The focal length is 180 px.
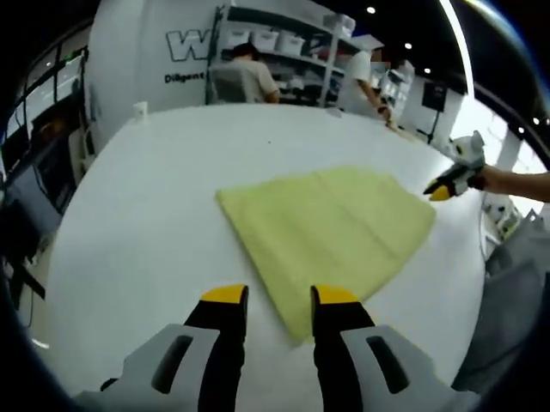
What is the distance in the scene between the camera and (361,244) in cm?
22.1

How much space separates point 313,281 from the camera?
173 millimetres

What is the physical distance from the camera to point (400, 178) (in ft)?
1.402

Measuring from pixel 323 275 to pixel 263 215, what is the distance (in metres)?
0.106

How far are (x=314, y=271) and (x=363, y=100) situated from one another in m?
1.705

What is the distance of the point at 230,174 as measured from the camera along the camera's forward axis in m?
0.307

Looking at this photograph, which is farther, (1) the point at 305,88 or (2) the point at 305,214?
(1) the point at 305,88

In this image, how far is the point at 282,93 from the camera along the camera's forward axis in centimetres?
204.7

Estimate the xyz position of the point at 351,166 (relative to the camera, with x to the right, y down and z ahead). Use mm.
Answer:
(170, -97, 402)

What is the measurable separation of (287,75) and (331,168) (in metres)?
2.766

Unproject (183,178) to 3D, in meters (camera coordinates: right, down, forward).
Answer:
(-0.166, -0.052, 0.282)

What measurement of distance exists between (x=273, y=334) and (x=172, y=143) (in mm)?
459

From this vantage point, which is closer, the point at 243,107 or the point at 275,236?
the point at 275,236

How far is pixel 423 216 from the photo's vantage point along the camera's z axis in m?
0.298

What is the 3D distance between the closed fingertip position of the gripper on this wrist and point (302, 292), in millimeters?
55

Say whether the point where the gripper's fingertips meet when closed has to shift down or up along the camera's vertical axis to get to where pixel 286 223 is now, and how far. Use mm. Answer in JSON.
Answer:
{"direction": "up", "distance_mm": 31}

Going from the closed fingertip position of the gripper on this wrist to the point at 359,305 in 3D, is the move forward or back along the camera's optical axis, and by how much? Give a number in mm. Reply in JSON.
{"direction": "back", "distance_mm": 45}

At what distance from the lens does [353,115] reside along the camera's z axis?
48.72 inches

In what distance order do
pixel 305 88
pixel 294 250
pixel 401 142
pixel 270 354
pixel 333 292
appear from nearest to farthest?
pixel 333 292, pixel 270 354, pixel 294 250, pixel 401 142, pixel 305 88

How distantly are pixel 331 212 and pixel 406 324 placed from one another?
0.620 feet

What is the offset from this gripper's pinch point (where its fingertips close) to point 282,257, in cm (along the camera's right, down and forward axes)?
(0.5, 0.3, 6.7)

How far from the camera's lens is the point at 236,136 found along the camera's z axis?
45.1 cm

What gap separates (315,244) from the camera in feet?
0.693

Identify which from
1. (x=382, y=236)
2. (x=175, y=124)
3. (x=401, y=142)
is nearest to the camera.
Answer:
(x=382, y=236)

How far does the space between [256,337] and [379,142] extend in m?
0.840

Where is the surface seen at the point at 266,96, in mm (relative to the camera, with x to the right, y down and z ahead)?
(-88, -753, 1071)
